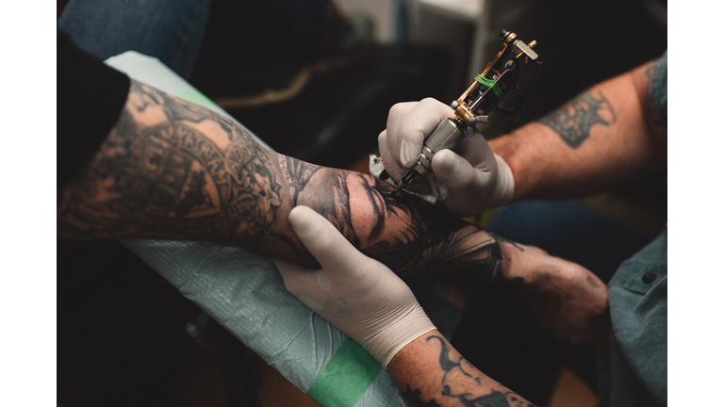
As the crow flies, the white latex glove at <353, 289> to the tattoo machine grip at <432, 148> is thirteen centimetres.
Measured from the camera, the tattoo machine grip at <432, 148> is thirty-seven centimetres away.
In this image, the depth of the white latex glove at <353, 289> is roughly thirty-seven centimetres.
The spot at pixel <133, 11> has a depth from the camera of forty-nine centimetres.
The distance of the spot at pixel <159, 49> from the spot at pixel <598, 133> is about fifty-one centimetres.
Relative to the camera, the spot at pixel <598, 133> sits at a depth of fifty-three centimetres.
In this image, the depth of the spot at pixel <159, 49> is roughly fifty centimetres.
